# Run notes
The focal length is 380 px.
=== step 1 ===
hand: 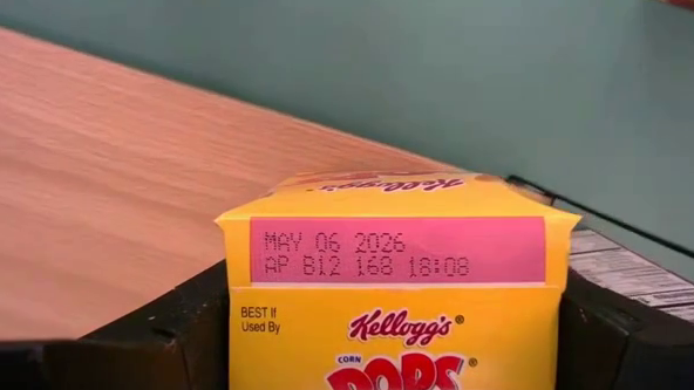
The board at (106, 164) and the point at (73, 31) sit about 10.0 cm from each other.
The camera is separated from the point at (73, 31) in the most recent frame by 23.4 cm.
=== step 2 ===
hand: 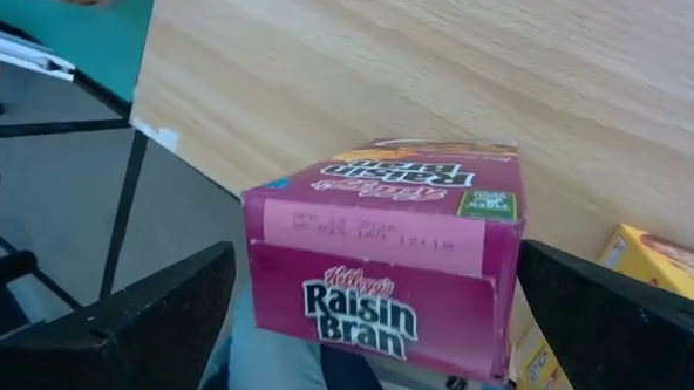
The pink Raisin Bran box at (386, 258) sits 9.3 cm from the camera.
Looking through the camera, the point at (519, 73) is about 18.1 cm away.
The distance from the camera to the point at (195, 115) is 26.1 cm.
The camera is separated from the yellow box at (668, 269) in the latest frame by 13.2 cm.
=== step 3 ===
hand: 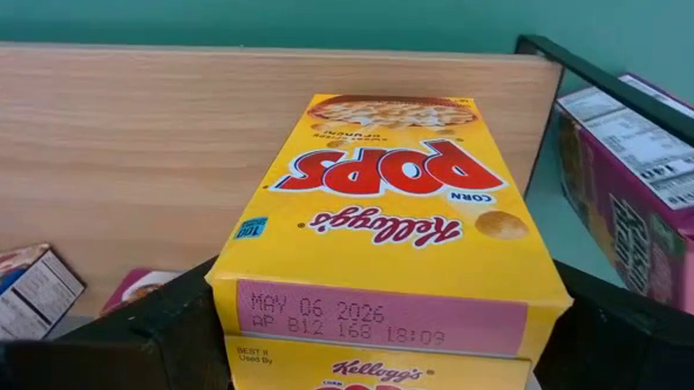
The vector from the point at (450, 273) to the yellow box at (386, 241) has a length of 1.6 cm.
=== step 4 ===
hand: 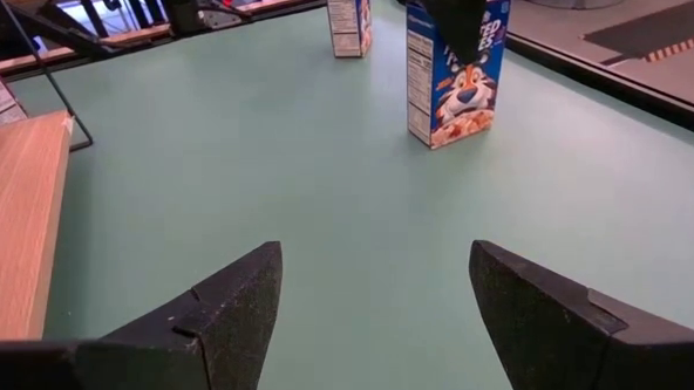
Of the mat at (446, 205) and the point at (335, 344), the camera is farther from the mat at (446, 205).
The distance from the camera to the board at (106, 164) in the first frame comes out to 19.9 cm.
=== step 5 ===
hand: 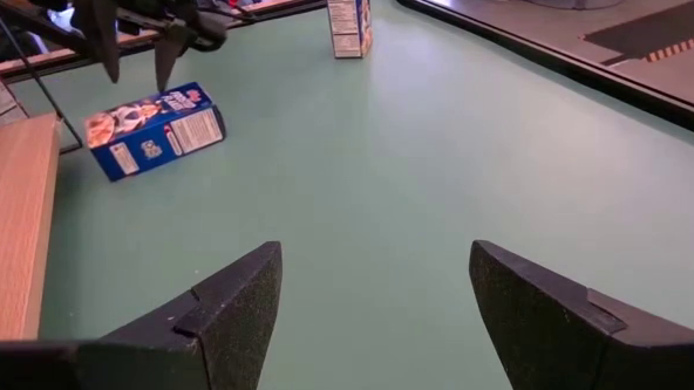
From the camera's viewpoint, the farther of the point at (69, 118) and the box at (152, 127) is the point at (69, 118).
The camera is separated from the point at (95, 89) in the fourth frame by 55.8 cm.
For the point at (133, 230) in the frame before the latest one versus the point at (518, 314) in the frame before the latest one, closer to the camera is the point at (518, 314) in the frame before the latest one.
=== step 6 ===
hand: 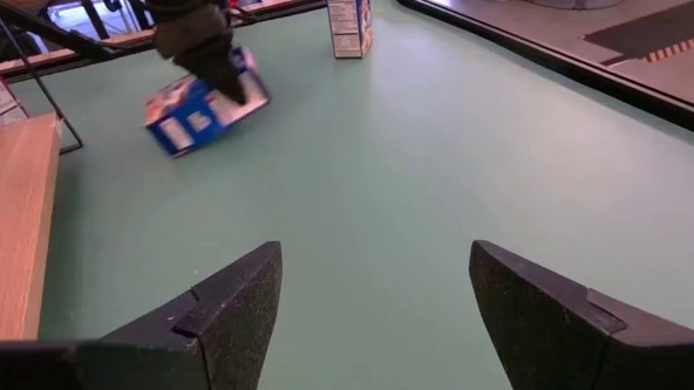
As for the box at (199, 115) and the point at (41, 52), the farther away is the point at (41, 52).
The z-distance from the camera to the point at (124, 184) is 38.2 cm.
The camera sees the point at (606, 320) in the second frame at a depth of 8.0 cm.
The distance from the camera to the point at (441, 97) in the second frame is 19.8 cm.
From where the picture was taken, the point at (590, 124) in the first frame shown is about 23.7 cm away.
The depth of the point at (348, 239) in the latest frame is 29.8 cm.
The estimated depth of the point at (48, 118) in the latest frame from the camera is 39.5 cm.
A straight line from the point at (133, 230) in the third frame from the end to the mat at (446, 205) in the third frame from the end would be 26.5 cm long.
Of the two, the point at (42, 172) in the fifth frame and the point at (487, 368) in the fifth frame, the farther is the point at (42, 172) in the fifth frame.
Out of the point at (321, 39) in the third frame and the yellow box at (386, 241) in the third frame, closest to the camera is the yellow box at (386, 241) in the third frame.
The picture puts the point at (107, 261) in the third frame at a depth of 25.8 cm.
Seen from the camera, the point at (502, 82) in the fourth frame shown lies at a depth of 45.0 cm.
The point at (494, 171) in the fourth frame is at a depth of 33.6 cm.
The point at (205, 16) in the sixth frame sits 32.6 cm from the camera.
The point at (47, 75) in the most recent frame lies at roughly 62.1 cm from the camera.
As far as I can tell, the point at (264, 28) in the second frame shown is 22.7 cm from the camera.
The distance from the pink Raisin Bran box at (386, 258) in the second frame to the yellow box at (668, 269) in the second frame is 11.1 cm.
